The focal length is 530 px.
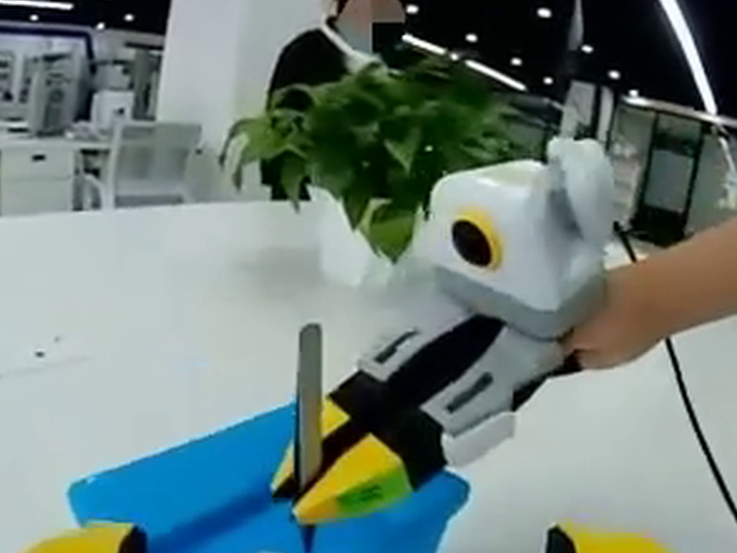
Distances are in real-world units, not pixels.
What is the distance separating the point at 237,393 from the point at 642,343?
0.999 ft

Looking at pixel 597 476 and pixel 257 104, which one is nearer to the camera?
pixel 597 476

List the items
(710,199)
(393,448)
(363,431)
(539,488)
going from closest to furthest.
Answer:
1. (393,448)
2. (363,431)
3. (539,488)
4. (710,199)

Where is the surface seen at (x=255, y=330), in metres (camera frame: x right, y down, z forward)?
(-0.118, 0.056, 0.545)

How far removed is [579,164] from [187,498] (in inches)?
9.91

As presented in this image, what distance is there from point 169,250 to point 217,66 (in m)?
2.805

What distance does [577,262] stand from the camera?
21.3 cm

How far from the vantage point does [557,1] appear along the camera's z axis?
425.3cm

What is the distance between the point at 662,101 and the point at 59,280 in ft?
19.046

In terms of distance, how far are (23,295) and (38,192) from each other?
2142 millimetres

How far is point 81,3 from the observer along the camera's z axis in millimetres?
4777

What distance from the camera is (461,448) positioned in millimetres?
206

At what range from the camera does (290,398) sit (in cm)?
42.3

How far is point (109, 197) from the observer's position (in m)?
2.390

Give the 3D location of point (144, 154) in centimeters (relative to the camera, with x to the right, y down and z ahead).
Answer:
(-114.6, -63.8, 252.0)

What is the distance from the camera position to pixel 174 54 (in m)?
3.466

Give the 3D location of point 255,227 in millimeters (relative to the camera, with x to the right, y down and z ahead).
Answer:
(-223, -98, 1032)

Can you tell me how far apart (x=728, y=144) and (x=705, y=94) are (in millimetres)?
590

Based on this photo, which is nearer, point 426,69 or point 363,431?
point 363,431

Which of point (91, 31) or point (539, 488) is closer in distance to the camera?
point (539, 488)

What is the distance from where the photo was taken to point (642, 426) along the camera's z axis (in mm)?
454

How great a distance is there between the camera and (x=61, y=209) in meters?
2.329

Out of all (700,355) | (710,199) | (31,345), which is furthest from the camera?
(710,199)
